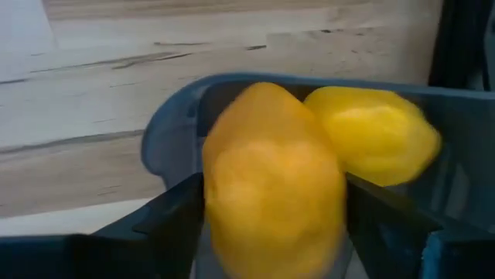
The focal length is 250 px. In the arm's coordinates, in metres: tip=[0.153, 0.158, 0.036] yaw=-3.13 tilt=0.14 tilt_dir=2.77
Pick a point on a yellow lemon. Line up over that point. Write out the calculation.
Yellow lemon: pixel (270, 186)
Going straight down, the gripper lands at: (275, 182)
Gap right in the image ≈ -0.006 m
Gap up in the image ≈ 0.012 m
Image right, in the arm's axes = (cos(yaw), sin(yaw)) = (cos(-3.13), sin(-3.13)) = (-1.000, -0.012)
Image up, in the arm's axes = (-sin(yaw), cos(yaw)) = (0.012, -1.000)
Move = gap right × image right + gap up × image up = -0.006 × (-1.000, -0.012) + 0.012 × (0.012, -1.000) = (0.006, -0.012) m
New position = tip + move = (0.153, 0.158) + (0.006, -0.012) = (0.159, 0.146) m
Distance to move = √(0.006² + (-0.012)²) = 0.013 m
Lined up before moving (within 0.02 m)? 0.013 < 0.02, so yes
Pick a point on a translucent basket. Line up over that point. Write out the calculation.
Translucent basket: pixel (174, 116)
Going straight down, the gripper lands at: (275, 182)
Gap right in the image ≈ -0.047 m
Gap up in the image ≈ 0.018 m
Image right, in the arm's axes = (cos(yaw), sin(yaw)) = (cos(-3.13), sin(-3.13)) = (-1.000, -0.012)
Image up, in the arm's axes = (-sin(yaw), cos(yaw)) = (0.012, -1.000)
Move = gap right × image right + gap up × image up = -0.047 × (-1.000, -0.012) + 0.018 × (0.012, -1.000) = (0.047, -0.017) m
New position = tip + move = (0.153, 0.158) + (0.047, -0.017) = (0.200, 0.141) m
Distance to move = √(0.047² + (-0.017)²) = 0.050 m
Lined up before moving (within 0.02 m)? 0.050 ≥ 0.02, so no
